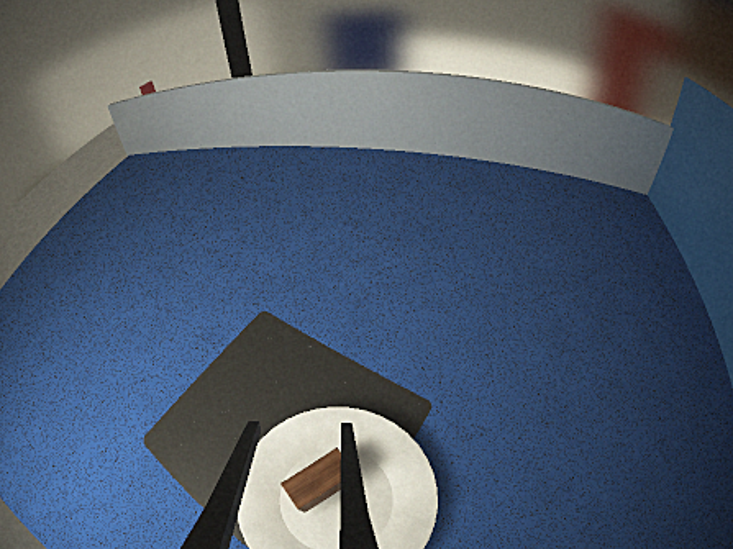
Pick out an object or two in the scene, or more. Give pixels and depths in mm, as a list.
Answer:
- plate (315, 530): 308 mm
- block (315, 482): 312 mm

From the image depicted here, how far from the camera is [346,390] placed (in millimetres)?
433

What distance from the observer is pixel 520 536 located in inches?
11.45

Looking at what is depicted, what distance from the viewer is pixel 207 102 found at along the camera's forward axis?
0.85 m

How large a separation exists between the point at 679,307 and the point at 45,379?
1.19 m

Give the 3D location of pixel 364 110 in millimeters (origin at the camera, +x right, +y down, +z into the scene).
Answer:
(0, -404, 804)

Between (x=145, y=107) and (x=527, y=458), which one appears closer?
(x=527, y=458)

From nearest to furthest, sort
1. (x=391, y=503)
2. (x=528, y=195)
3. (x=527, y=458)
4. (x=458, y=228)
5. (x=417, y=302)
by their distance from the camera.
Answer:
(x=391, y=503), (x=527, y=458), (x=417, y=302), (x=458, y=228), (x=528, y=195)

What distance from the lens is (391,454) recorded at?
36.3 cm

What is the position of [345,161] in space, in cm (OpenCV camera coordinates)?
(-5.1, -27.9, 83.7)

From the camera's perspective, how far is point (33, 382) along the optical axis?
16.32 inches

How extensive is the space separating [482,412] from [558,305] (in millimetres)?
232

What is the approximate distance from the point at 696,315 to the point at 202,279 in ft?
3.11

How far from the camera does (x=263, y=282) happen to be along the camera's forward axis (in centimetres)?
56.7

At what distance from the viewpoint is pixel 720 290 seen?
1.448ft

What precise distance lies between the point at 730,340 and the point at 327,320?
2.453 feet

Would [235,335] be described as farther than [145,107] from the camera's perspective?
No

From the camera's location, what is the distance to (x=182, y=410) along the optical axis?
1.339 feet
